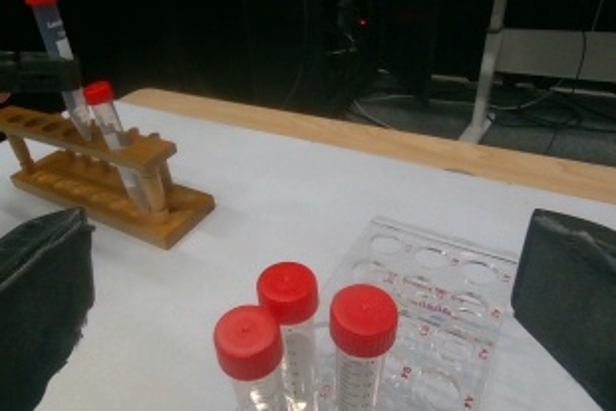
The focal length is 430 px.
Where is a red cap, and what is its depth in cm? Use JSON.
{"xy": [364, 310], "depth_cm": 13.3}
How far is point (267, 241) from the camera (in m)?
0.359
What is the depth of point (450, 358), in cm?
17.9
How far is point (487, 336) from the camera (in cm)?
18.4
